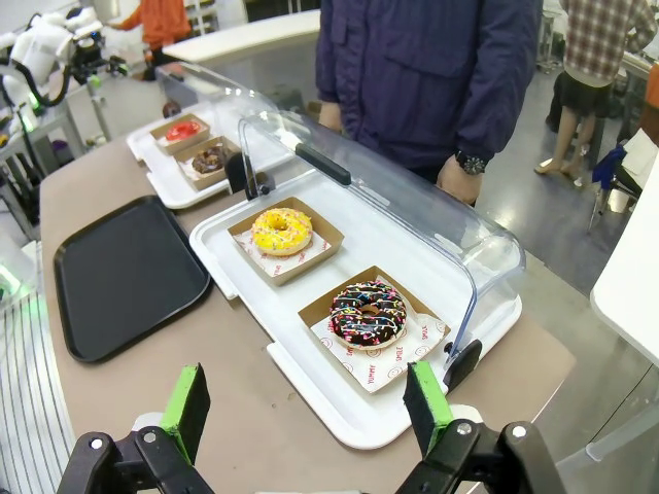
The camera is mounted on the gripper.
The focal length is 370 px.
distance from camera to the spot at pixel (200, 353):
0.46 meters
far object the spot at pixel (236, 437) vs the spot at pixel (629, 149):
The spot at pixel (629, 149)
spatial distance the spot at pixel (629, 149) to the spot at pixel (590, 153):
0.66 meters
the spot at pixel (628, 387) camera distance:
1.08 meters
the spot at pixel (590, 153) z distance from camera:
2.13 meters
